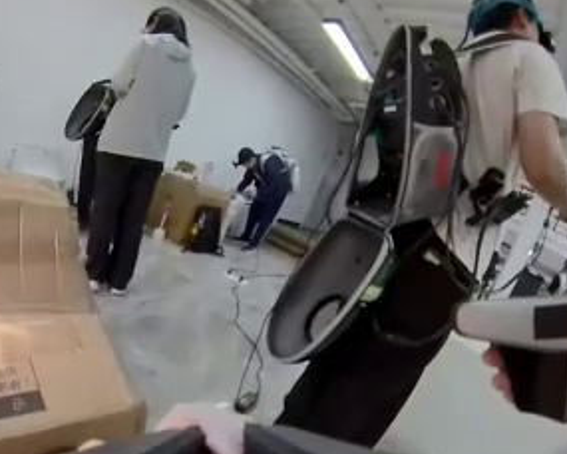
Comparing the surface at (193, 323) with the surface at (54, 443), the nearer to the camera is the surface at (54, 443).
The real-world distance between the surface at (279, 154) and the surface at (255, 166) is approximately 0.34 meters.
Of the surface at (462, 391) and the surface at (76, 431), nearest the camera position is the surface at (76, 431).
The surface at (255, 166) sits 3.53 meters from the camera.
In camera coordinates, the surface at (174, 100) has a depth of 1.38 meters.
The camera is separated from the surface at (279, 154) by 3.64 meters.
